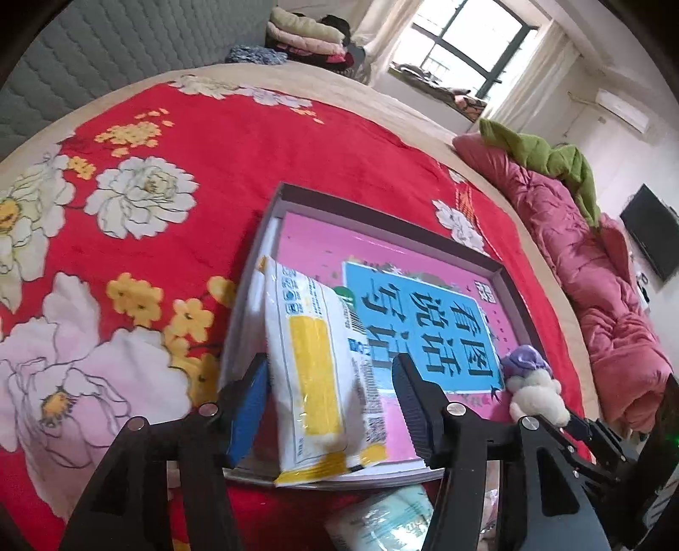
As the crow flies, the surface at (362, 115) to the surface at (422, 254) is 22.2 in.
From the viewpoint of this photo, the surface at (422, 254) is 11.2 in away.
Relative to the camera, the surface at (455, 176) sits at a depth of 20.5 in.
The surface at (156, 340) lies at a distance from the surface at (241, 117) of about 13.4 in.
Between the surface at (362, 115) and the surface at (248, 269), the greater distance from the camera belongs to the surface at (362, 115).
